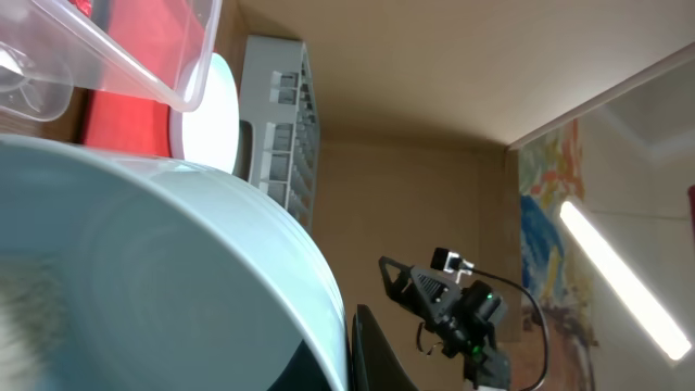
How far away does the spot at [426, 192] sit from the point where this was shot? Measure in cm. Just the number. 112.9
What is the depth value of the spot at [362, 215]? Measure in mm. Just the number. 1117
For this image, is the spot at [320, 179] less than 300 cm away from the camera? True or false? true
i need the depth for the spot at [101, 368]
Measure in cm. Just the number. 12.3
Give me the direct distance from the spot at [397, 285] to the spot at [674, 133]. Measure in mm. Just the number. 2720
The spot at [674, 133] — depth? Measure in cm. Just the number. 229.1
